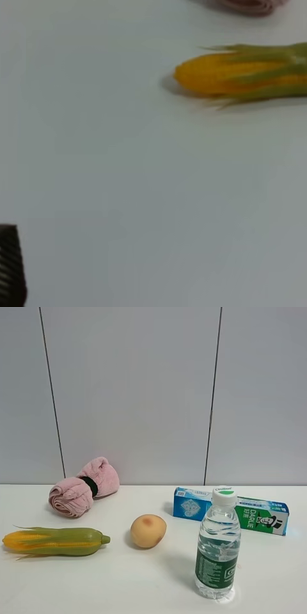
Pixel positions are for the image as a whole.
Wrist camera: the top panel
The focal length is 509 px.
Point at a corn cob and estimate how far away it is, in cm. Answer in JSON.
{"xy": [282, 69], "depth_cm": 43.5}
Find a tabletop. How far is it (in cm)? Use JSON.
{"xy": [62, 141], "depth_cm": 42.9}
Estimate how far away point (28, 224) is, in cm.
37.8
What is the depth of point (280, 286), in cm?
34.5
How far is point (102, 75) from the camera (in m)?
0.480
